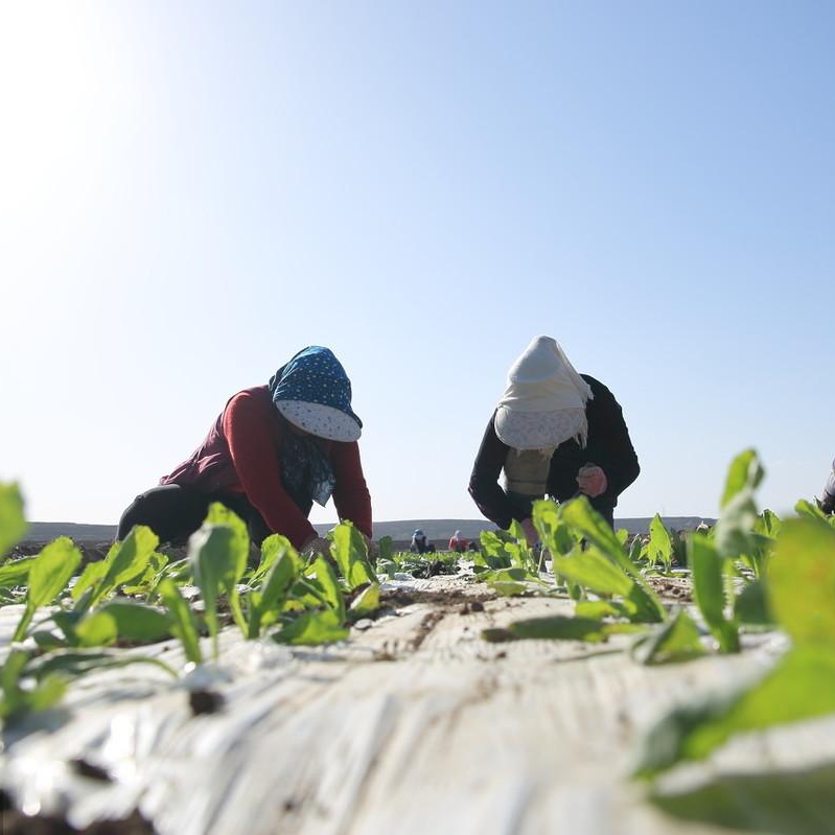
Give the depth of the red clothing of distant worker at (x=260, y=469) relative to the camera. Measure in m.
around 2.517m
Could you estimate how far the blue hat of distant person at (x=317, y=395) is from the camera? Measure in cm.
around 264.5cm
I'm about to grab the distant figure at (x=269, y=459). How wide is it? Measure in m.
around 0.485m
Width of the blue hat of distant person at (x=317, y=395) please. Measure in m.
around 0.282m
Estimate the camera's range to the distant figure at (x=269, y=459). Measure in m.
around 2.543m
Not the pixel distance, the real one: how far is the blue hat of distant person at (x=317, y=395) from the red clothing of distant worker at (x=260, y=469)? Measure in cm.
around 26.8cm
